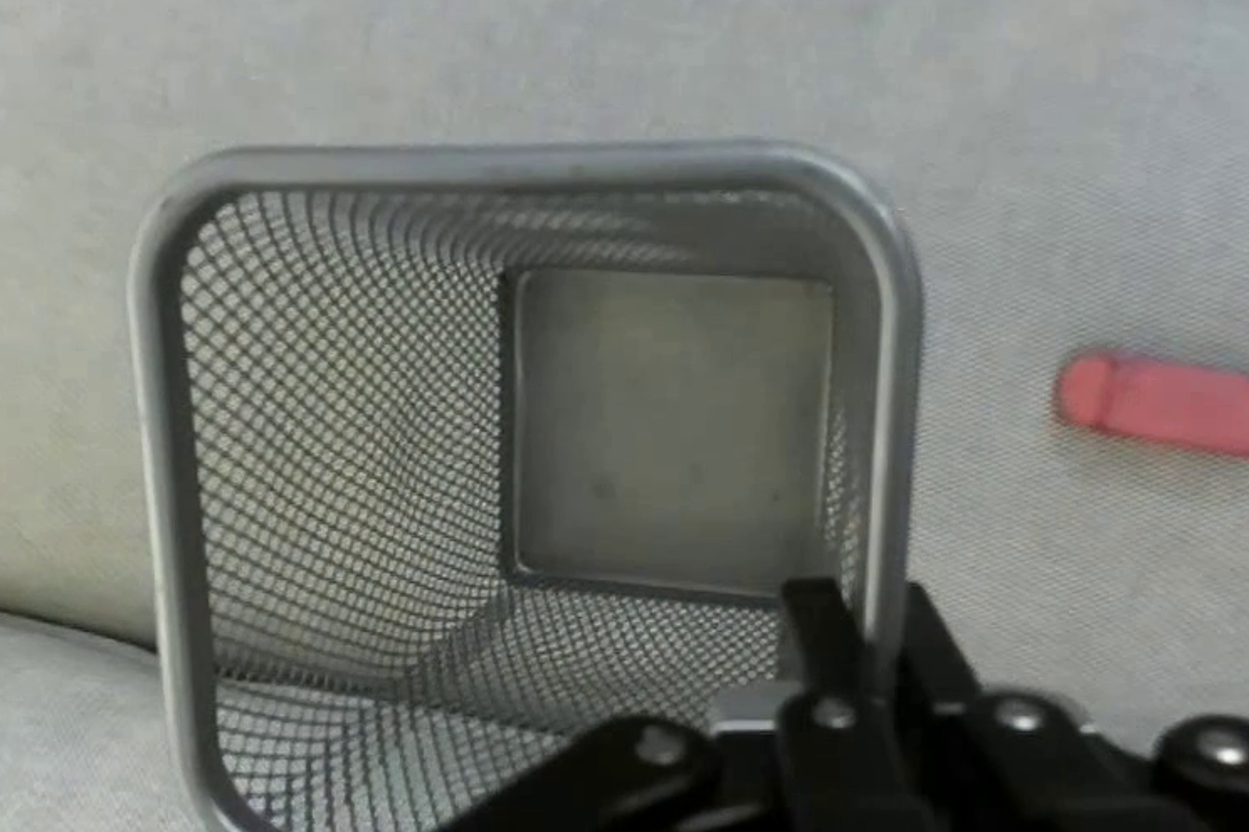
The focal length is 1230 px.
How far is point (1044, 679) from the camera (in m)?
0.35
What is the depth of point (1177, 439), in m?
0.32
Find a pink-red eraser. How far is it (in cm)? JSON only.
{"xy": [1182, 405], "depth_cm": 31.5}
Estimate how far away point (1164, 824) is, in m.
0.10
